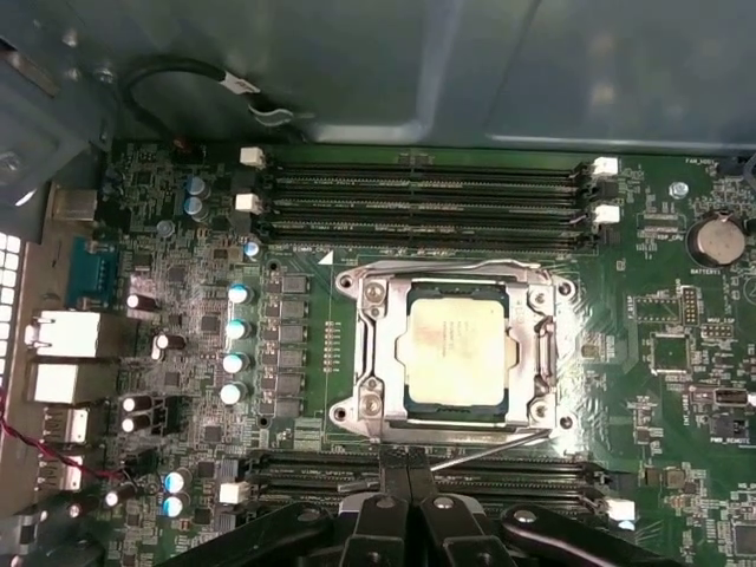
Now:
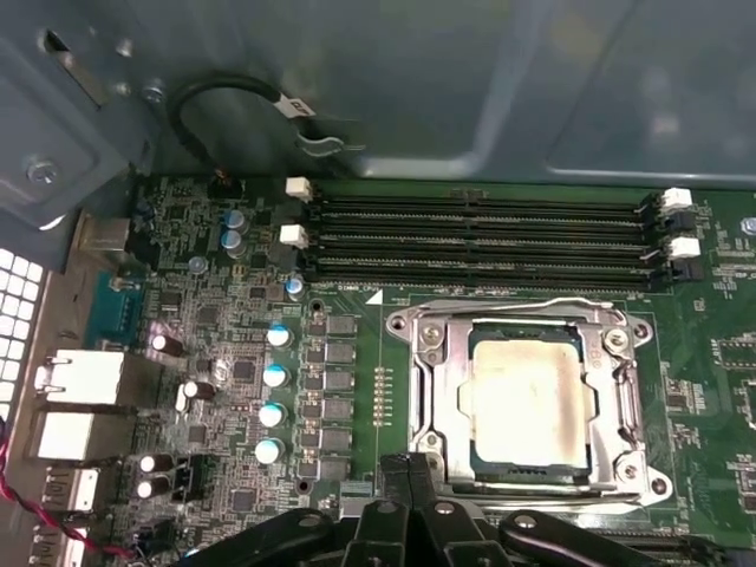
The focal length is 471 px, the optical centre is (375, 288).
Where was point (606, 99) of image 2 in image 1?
[531, 79]
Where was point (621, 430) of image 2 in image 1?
[538, 376]
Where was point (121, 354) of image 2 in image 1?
[97, 315]
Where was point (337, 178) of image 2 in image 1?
[291, 144]
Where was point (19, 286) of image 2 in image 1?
[1, 258]
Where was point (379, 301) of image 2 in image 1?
[330, 262]
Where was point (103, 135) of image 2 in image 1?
[60, 121]
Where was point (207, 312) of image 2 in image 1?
[175, 272]
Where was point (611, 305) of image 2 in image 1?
[539, 266]
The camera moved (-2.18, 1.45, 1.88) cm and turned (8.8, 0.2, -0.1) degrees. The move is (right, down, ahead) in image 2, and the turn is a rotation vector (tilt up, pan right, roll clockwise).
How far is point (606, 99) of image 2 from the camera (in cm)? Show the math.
Match in image 1: (531, 79)
Lens distortion: small
Corrected for the turn = (531, 79) rotated by (-8.8, -0.2, 0.1) degrees = (521, 161)
Disparity in x = 521 - 606 = -85 px
Pixels from centre = 521 - 375 = 146 px
Depth = (focal length * move right - pixels from centre * move ahead) / disparity = (471 * (-2.18) - 146 * 1.88) / (-85) = (-1026.78 - 274.48) / (-85) = -1301.26 / (-85) = 15.3 cm
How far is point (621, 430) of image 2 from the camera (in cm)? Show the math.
Match in image 1: (538, 376)
Lens distortion: small
Corrected for the turn = (538, 376) rotated by (-8.8, -0.2, 0.1) degrees = (543, 454)
Disparity in x = 543 - 621 = -78 px
Pixels from centre = 543 - 375 = 168 px
Depth = (focal length * move right - pixels from centre * move ahead) / disparity = (471 * (-2.18) - 168 * 1.88) / (-78) = (-1026.78 - 315.84) / (-78) = -1342.62 / (-78) = 17.2 cm
